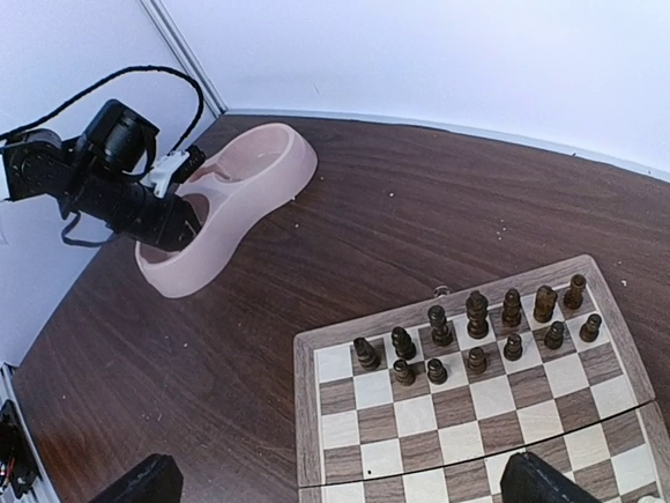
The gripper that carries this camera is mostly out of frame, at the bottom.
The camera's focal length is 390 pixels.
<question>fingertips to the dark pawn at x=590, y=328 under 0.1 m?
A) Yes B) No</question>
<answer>B)</answer>
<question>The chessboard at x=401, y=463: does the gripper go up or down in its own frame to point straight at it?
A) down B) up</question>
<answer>A)</answer>
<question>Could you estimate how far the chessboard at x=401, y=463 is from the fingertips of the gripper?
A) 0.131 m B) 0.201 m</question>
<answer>B)</answer>
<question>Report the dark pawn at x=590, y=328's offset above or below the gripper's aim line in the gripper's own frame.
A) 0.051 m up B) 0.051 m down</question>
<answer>B)</answer>
